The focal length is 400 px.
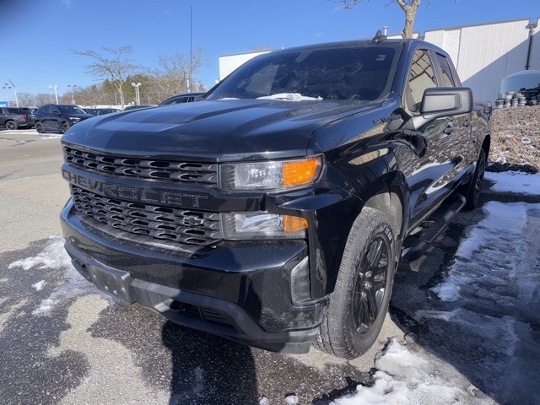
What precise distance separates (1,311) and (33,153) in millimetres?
11579

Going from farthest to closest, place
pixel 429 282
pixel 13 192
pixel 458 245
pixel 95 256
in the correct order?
1. pixel 13 192
2. pixel 458 245
3. pixel 429 282
4. pixel 95 256

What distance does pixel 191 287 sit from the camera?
1.81 meters

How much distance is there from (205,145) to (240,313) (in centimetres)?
76

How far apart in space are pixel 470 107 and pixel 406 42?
0.78m

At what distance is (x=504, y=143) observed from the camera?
9000 millimetres

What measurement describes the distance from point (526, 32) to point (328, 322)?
3525 centimetres

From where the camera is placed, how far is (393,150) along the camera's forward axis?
237cm

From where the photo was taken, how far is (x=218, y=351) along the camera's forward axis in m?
2.36

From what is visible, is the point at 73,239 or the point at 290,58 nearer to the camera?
the point at 73,239

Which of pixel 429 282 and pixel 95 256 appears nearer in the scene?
pixel 95 256

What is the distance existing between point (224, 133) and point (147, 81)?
53170 millimetres

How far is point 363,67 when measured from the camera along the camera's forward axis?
2.95m

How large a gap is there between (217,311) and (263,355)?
71 centimetres

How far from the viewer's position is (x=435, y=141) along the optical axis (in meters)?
3.09

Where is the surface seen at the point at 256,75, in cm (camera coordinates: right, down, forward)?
(-12, -111, 346)

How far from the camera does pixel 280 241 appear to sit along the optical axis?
1715mm

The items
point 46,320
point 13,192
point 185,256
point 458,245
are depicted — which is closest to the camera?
point 185,256

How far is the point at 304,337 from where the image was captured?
181 cm

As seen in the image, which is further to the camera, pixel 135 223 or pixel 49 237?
pixel 49 237

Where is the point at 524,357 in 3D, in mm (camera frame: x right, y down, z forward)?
(1478, 899, 2303)

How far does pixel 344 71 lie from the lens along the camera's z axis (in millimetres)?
2992

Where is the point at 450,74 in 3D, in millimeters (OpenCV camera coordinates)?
(1874, -1330, 4125)
